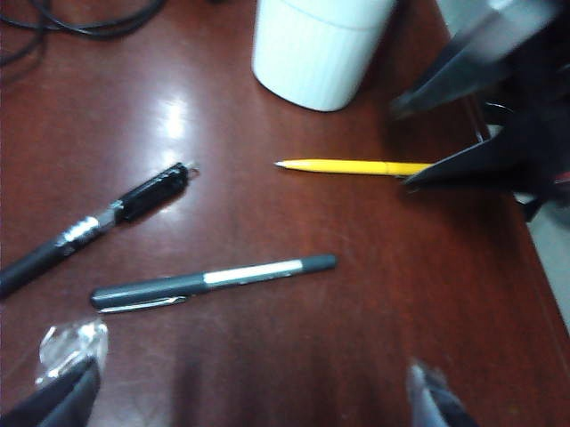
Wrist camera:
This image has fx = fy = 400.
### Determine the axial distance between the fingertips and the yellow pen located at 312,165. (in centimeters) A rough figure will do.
Roughly 20cm.

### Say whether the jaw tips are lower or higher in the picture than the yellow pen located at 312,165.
In the picture, the jaw tips appear lower than the yellow pen located at 312,165.

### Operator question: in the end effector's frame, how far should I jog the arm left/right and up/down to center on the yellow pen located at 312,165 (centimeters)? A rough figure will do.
You'd move 2cm right and 3cm down.

